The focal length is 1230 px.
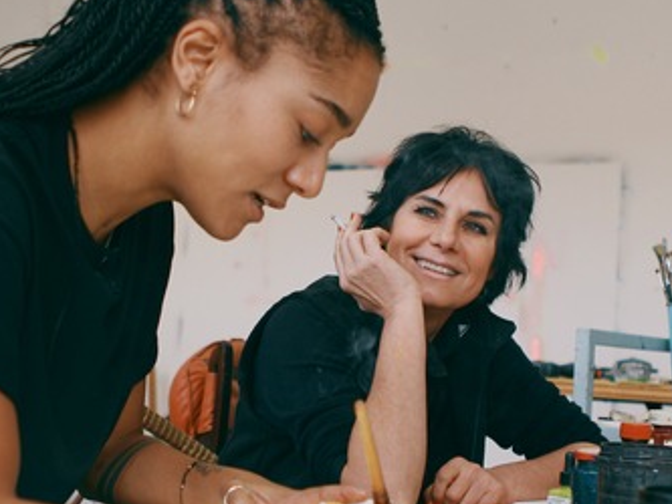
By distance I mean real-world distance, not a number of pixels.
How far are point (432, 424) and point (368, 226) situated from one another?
1.39 ft

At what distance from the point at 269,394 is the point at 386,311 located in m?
0.25

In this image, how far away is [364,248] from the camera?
2.18 meters

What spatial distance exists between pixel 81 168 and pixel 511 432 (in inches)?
53.0

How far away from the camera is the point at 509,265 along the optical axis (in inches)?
94.4

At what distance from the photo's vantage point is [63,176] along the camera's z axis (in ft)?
3.89

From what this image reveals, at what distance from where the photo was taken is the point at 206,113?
123 cm

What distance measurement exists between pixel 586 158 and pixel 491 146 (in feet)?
7.61

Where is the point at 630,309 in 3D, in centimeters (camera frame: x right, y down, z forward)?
(104, 20, 450)

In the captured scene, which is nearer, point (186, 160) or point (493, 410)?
point (186, 160)

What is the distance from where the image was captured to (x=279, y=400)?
206 centimetres

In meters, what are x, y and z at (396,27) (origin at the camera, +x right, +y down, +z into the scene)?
(0.24, -0.91, 5.02)

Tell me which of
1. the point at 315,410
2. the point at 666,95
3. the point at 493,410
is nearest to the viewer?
the point at 315,410

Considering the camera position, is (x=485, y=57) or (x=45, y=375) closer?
(x=45, y=375)

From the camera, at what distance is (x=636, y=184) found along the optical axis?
4519mm

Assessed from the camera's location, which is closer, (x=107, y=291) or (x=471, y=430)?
(x=107, y=291)

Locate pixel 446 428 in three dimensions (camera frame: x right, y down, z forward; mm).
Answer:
(198, 318, 2258)

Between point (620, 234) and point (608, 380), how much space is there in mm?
716

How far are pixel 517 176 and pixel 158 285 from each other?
1.09 m

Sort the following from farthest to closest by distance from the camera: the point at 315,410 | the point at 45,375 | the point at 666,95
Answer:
1. the point at 666,95
2. the point at 315,410
3. the point at 45,375

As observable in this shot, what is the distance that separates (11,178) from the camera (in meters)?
1.08

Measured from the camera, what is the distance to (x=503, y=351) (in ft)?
7.90

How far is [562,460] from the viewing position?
2.08 metres
